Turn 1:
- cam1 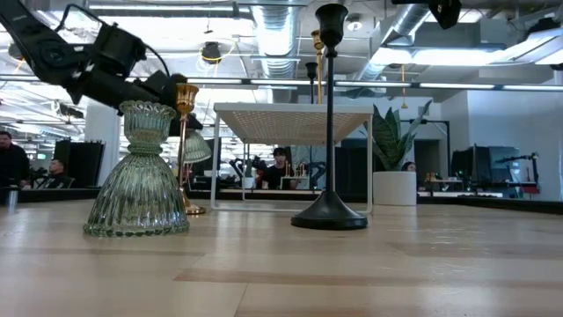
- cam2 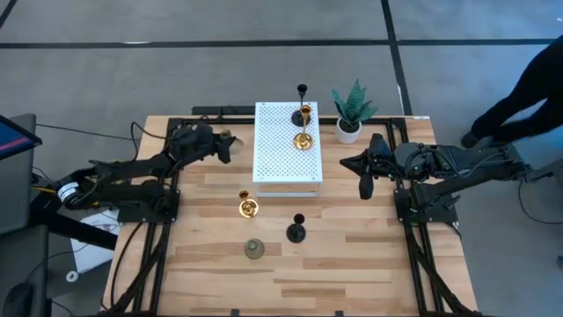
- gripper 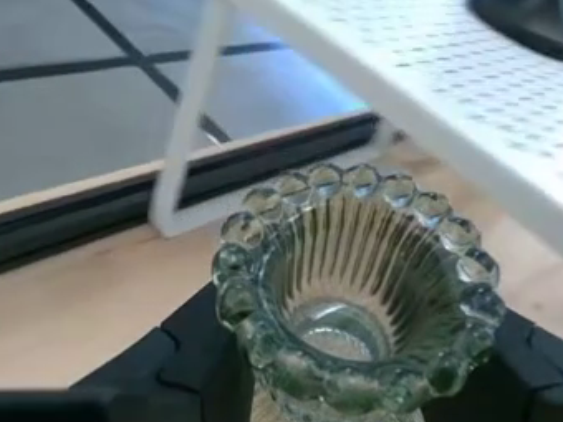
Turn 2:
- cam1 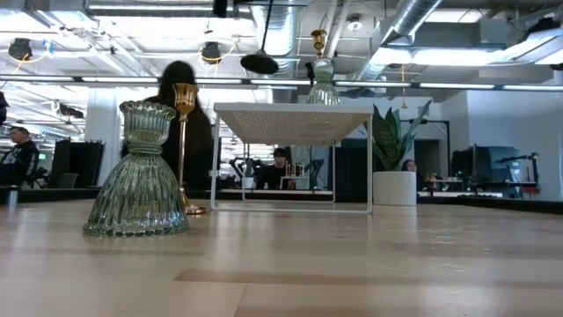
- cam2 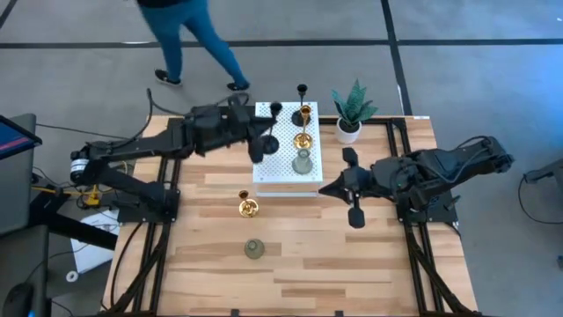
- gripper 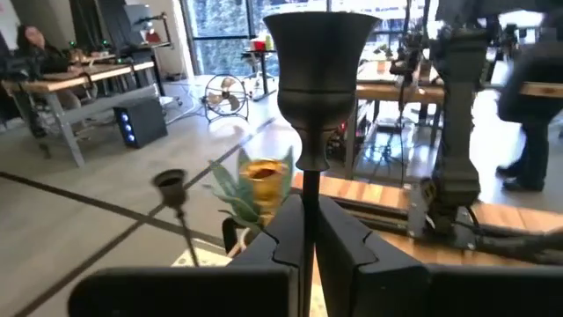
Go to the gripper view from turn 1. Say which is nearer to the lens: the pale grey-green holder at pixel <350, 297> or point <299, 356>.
Point <299, 356>
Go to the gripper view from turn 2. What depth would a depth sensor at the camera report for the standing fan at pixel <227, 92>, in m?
~4.098 metres
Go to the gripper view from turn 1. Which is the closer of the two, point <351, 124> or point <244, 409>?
Point <244, 409>
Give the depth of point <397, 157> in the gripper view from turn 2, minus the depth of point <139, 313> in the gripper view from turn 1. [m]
2.304 metres
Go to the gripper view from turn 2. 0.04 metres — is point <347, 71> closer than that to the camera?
No
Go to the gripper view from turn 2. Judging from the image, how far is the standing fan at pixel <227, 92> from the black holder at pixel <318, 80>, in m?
~4.212 metres
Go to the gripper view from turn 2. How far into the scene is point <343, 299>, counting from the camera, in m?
~0.066 metres
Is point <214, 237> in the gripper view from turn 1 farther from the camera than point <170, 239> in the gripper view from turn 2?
No
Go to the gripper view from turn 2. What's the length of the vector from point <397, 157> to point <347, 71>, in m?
~2.691 metres
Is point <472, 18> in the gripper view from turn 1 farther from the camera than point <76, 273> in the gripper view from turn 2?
No
